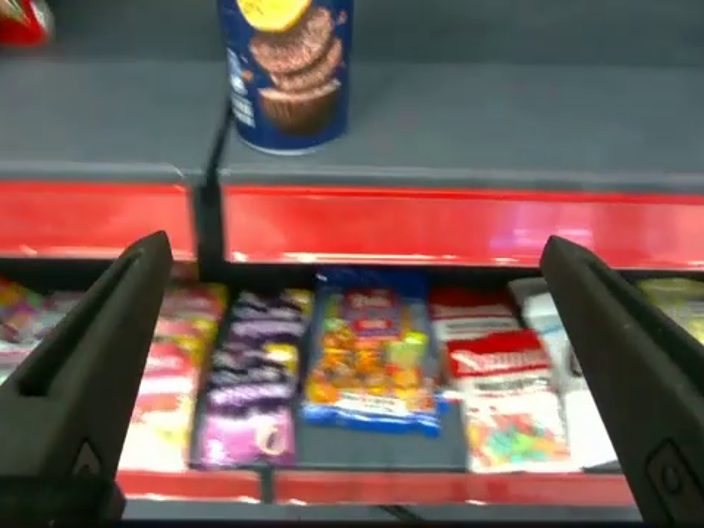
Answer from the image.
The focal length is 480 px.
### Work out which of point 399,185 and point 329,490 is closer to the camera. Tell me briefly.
The closer one is point 399,185.

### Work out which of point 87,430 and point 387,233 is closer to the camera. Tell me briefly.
The closer one is point 87,430.

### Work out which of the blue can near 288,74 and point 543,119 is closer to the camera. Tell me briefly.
The closer one is the blue can near 288,74.

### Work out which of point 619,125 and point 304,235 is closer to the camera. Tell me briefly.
The closer one is point 304,235.

